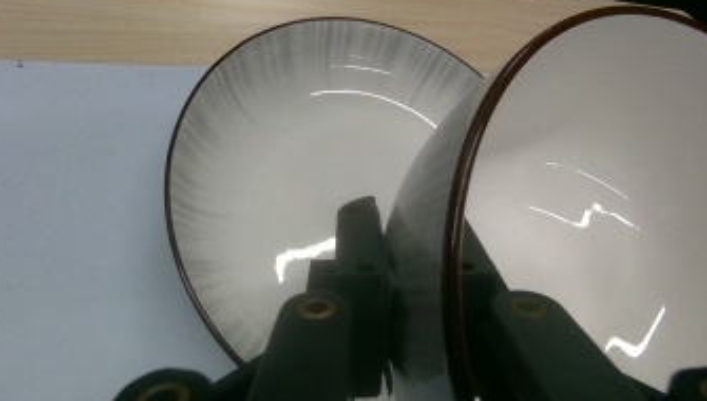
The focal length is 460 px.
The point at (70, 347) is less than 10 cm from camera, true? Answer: no
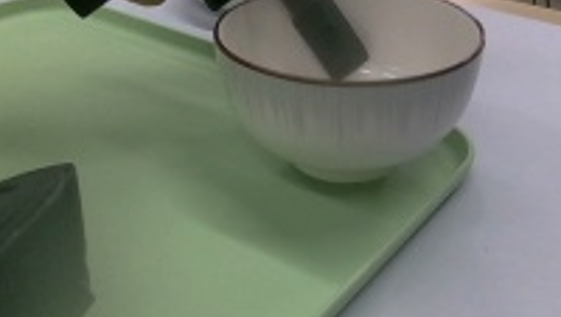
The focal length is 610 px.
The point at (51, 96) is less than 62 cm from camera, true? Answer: yes
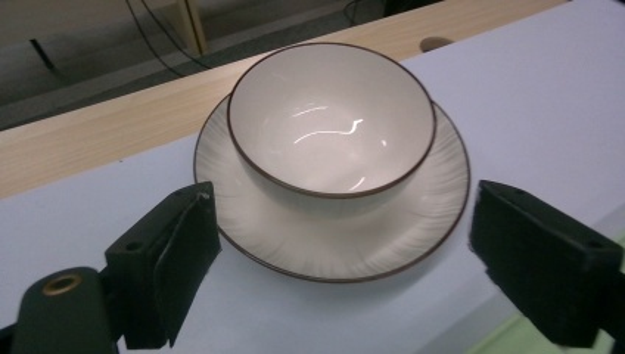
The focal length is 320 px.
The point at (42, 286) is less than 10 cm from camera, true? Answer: yes
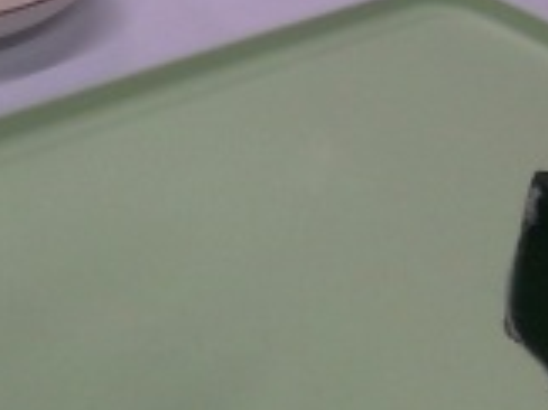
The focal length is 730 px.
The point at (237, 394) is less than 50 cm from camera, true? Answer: yes
